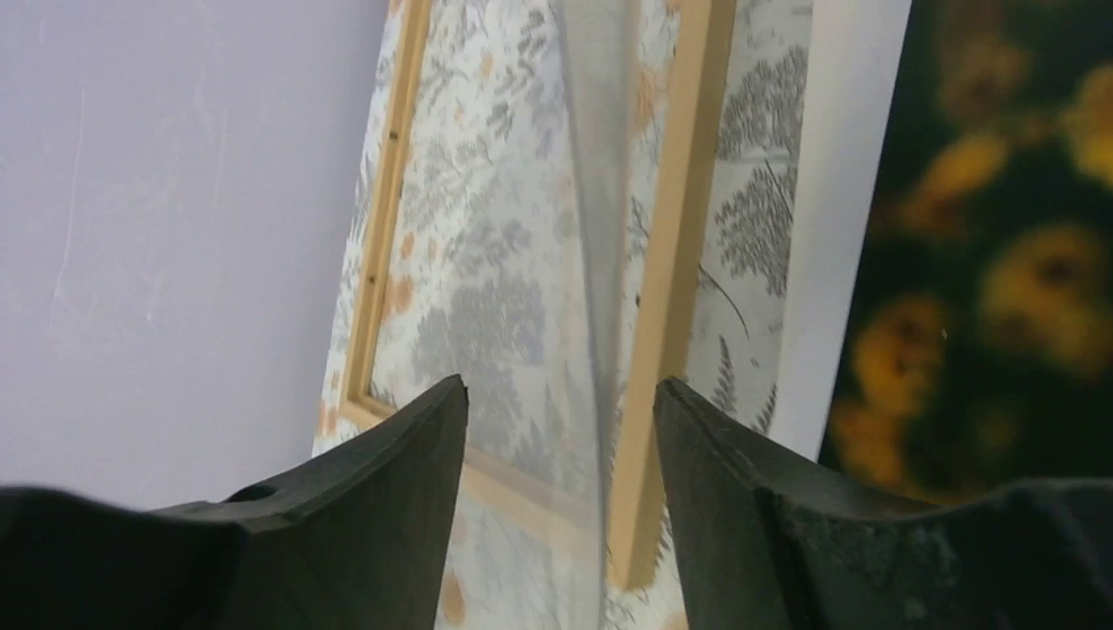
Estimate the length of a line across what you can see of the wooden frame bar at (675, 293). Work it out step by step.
True span ≈ 2.1 cm
Edges: (641, 289), (695, 296)
Span in pixels = √((695 − 641)² + (296 − 289)²) = 54 px
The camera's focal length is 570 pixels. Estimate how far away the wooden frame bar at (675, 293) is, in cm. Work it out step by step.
Distance from the camera = focal length × true span / span in pixels = 570 × 2.1 / 54 = 22.2 cm
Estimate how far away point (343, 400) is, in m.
0.471
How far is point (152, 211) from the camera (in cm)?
50.8
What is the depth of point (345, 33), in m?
0.595
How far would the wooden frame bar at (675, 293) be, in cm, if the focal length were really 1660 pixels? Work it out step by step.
Distance from the camera = focal length × true span / span in pixels = 1660 × 2.1 / 54 = 64.6 cm
